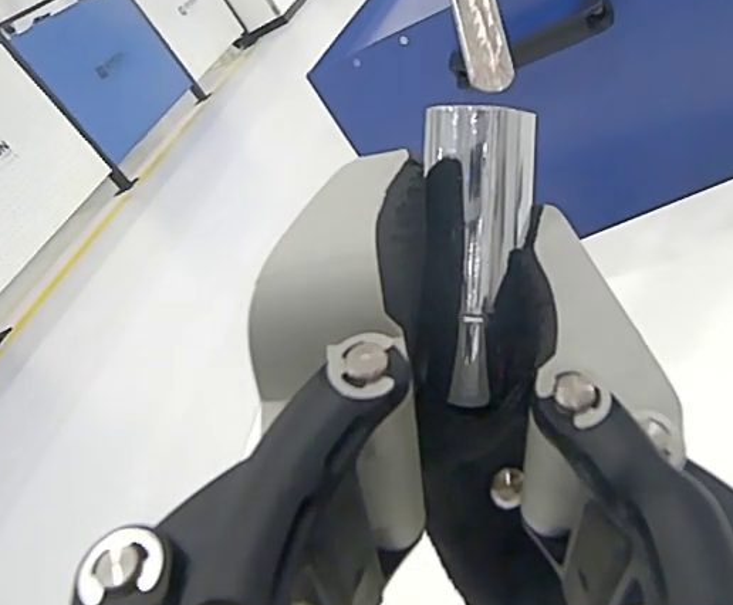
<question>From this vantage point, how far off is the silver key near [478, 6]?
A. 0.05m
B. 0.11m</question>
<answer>B. 0.11m</answer>
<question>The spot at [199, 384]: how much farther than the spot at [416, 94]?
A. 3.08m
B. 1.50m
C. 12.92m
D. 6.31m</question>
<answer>B. 1.50m</answer>
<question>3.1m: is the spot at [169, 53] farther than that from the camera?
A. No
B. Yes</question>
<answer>B. Yes</answer>
